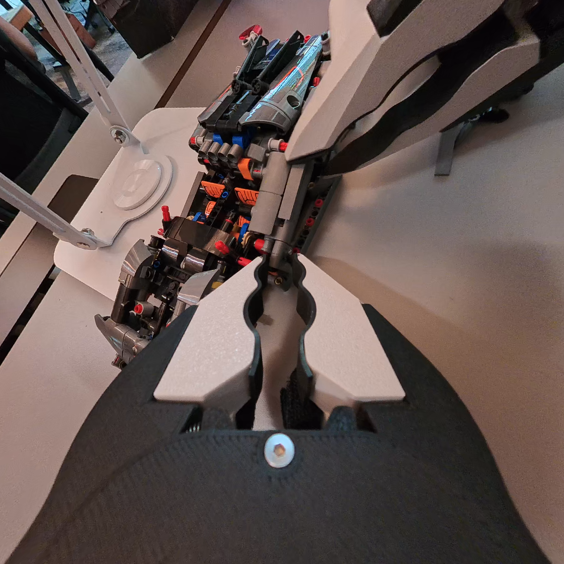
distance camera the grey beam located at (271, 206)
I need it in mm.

139 mm

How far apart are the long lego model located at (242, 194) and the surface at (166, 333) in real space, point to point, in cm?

11.4 cm

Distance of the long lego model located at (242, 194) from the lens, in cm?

16.4 cm

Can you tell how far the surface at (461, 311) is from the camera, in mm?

130 mm

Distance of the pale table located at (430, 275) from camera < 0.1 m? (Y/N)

N

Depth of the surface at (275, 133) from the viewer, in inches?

5.9 in

